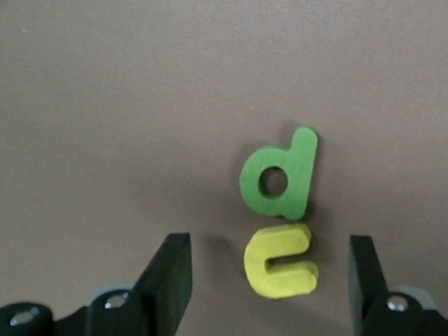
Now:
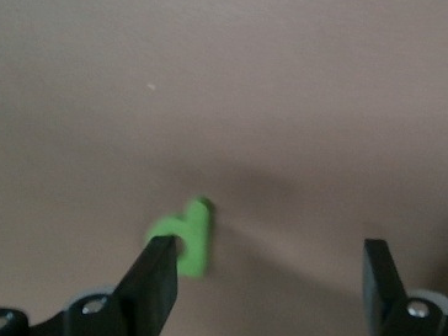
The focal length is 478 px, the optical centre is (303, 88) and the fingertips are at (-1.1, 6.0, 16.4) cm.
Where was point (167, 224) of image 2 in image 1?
[269, 155]
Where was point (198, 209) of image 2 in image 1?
[305, 138]
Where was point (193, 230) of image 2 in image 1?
[298, 162]
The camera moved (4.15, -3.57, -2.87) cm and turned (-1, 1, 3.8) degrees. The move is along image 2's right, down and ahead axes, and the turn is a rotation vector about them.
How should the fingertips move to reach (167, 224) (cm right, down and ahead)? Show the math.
Match in image 1: (269, 155)
Lens distortion: small
With the camera's turn undone = (269, 155) rotated by (1, -1, -3.8) degrees = (265, 149)
Parallax in x = 265 - 167 = 98 px
Pixels from centre = 265 - 303 = -38 px
Depth = (focal length × move right - pixels from centre × move ahead) / parallax = (478 × 4.15 - (-38) × (-2.87)) / 98 = (1983.7 - 109.06) / 98 = 1874.64 / 98 = 19.1 cm
Right of the camera = (x - centre x) × depth / focal length = (167 - 303) × 19.1 / 478 = -5.4 cm
Down from the camera = (y - centre y) × depth / focal length = (224 - 88) × 19.1 / 478 = 5.4 cm
Offset = (right, down, depth) - fingertips = (-5.4, 5.4, 19.1) - (-1.1, 6.0, 16.4) = (-4.3, -0.6, 2.7) cm
Between the fingers? no
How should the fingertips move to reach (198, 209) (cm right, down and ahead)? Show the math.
Match in image 1: (305, 138)
Lens distortion: small
With the camera's turn undone = (305, 138) rotated by (1, -1, -3.8) degrees = (300, 130)
Parallax in x = 300 - 198 = 102 px
Pixels from centre = 300 - 303 = -3 px
Depth = (focal length × move right - pixels from centre × move ahead) / parallax = (478 × 4.15 - (-3) × (-2.87)) / 102 = (1983.7 - 8.61) / 102 = 1975.09 / 102 = 19.4 cm
Right of the camera = (x - centre x) × depth / focal length = (198 - 303) × 19.4 / 478 = -4.3 cm
Down from the camera = (y - centre y) × depth / focal length = (209 - 88) × 19.4 / 478 = 4.9 cm
Offset = (right, down, depth) - fingertips = (-4.3, 4.9, 19.4) - (-1.1, 6.0, 16.4) = (-3.2, -1.1, 3.0) cm
Between the fingers? no
